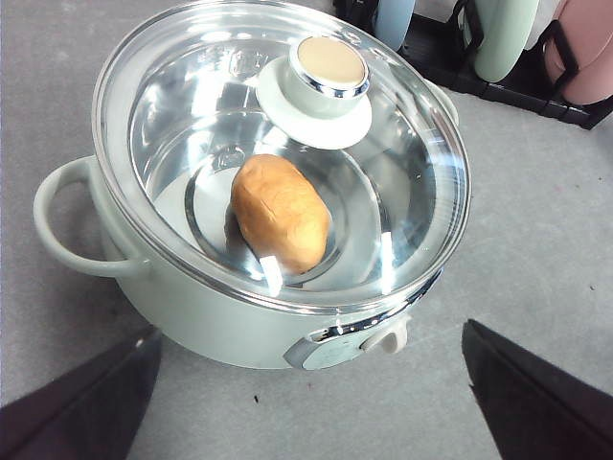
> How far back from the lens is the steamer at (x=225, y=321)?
approximately 240 mm
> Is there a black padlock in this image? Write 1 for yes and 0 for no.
0
